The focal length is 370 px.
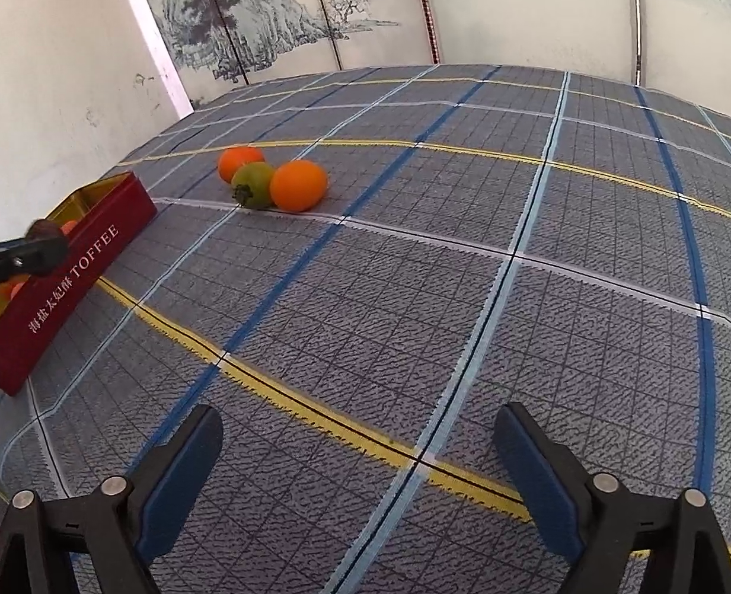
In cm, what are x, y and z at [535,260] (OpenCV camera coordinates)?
(8.4, -1.8, 16.6)

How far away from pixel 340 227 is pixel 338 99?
0.304 meters

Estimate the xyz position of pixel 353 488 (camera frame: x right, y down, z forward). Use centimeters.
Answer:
(-0.4, 6.5, 11.3)

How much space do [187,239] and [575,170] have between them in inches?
11.48

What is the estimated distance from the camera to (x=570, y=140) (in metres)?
0.247

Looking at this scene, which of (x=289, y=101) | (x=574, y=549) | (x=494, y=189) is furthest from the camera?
(x=289, y=101)

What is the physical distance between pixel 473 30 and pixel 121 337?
0.898 m

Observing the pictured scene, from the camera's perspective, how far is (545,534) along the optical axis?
6.5 centimetres

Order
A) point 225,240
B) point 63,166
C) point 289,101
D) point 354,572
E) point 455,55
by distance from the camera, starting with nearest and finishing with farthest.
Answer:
point 354,572, point 225,240, point 289,101, point 455,55, point 63,166

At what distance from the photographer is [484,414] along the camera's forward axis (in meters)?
0.121

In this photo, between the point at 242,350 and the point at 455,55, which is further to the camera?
the point at 455,55

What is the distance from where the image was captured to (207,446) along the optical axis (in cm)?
9.4

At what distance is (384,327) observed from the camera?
15.8 centimetres

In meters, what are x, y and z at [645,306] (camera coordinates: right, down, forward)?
(0.129, 0.003, 0.132)

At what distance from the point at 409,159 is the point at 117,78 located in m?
1.905

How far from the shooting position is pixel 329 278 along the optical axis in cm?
18.7

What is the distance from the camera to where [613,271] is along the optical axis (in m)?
0.150

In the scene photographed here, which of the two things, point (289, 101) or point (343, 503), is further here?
point (289, 101)

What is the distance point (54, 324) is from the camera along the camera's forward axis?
221 millimetres

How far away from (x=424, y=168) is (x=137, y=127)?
1.898 m

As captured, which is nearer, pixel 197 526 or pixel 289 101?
pixel 197 526

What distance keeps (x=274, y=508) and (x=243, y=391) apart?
0.055 metres

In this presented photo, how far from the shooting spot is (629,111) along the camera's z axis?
0.926 feet
